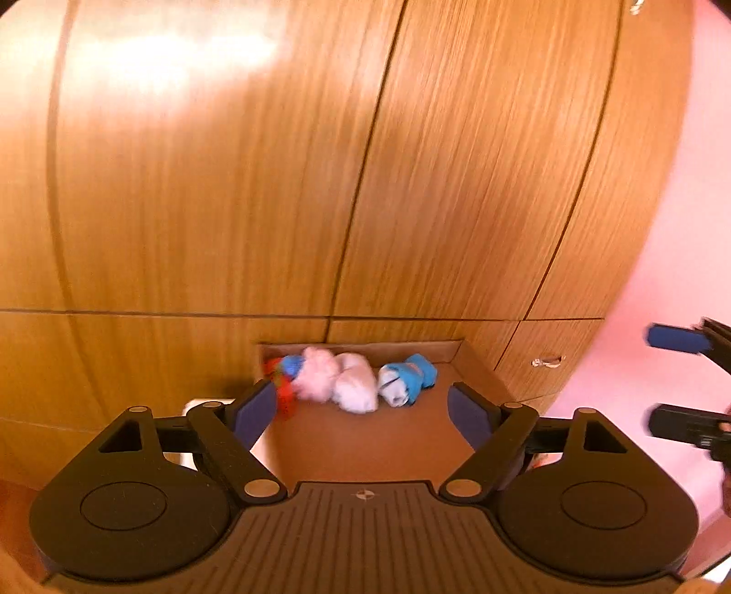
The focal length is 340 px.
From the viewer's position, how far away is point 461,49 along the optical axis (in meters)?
0.276

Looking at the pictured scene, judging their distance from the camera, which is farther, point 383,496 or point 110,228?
point 110,228

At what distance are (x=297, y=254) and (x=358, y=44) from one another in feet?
0.778

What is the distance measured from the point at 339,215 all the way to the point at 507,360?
0.446 metres

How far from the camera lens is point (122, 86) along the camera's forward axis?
0.671 ft

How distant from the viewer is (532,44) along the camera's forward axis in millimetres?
280

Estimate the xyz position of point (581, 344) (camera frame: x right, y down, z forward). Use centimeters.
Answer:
(51.8, 7.0, 69.9)

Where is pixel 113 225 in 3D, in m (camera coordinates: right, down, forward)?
(-0.264, -0.094, 0.279)

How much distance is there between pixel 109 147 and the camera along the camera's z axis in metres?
0.234

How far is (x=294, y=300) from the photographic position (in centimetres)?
40.3

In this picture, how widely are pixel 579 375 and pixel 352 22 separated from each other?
0.886 m

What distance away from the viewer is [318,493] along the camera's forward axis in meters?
0.060

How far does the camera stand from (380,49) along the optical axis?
0.262 m

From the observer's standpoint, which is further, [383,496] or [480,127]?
[480,127]

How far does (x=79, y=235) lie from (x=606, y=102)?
0.725 metres

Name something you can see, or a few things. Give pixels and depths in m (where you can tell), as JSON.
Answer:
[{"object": "brown cardboard box", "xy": [366, 439], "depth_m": 0.371}, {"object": "pink wall", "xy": [685, 229]}, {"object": "metal handle", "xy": [548, 362], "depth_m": 0.664}]

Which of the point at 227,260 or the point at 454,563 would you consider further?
the point at 227,260

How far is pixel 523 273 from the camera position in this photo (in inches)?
19.35
